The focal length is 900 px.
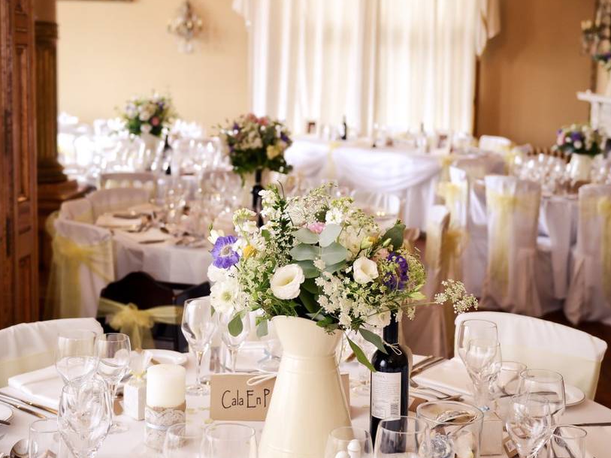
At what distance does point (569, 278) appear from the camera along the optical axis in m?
6.28

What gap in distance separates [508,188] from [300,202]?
14.9 feet

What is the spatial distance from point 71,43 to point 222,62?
6.38 ft

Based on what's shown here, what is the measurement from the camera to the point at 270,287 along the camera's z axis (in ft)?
5.56

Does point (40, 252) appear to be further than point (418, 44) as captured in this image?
No

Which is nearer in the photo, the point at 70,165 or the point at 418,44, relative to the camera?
the point at 70,165

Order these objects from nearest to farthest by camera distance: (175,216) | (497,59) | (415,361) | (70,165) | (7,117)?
1. (415,361)
2. (7,117)
3. (175,216)
4. (70,165)
5. (497,59)

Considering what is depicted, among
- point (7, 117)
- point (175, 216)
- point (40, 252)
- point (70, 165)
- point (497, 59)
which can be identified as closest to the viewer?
point (7, 117)

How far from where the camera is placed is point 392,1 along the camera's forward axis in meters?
11.1

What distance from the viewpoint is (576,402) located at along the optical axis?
88.8 inches

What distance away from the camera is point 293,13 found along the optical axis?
10.9 m

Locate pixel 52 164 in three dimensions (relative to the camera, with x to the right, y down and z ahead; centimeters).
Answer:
(-173, -44, 619)

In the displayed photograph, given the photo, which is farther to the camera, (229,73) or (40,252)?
(229,73)

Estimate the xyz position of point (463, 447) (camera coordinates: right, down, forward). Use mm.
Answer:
(275, 380, 1572)

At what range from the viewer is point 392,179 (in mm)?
8408

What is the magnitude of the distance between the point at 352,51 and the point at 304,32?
2.03ft

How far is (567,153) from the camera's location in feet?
22.6

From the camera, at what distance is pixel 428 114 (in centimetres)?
1116

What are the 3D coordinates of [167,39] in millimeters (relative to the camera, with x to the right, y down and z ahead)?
(-1716, -2354, 11192)

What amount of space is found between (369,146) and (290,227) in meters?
7.15

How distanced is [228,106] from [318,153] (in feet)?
8.70

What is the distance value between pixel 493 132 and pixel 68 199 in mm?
6300

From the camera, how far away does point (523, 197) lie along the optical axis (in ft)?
19.8
